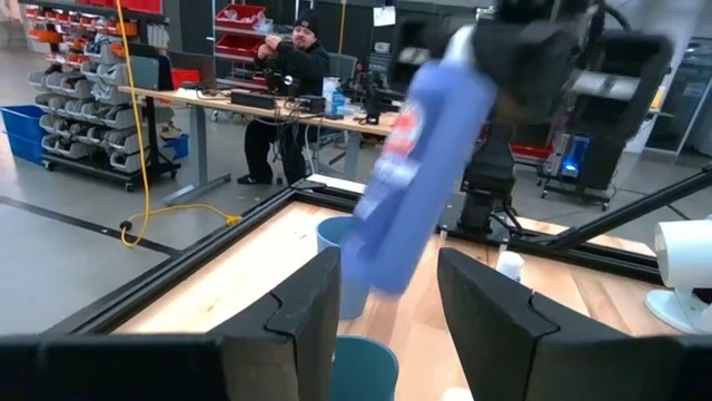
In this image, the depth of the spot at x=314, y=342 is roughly 0.07m.
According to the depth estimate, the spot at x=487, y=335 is 0.07m from the camera.
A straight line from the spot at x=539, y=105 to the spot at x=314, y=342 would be 0.21m long.
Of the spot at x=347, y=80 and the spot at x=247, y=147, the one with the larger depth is the spot at x=247, y=147.
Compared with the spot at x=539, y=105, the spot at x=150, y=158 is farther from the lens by 2.63m.
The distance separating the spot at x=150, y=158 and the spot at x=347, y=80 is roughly 1.76m.
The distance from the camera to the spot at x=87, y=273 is 1.78m.
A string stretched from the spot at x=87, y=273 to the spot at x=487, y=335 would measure 2.22m.
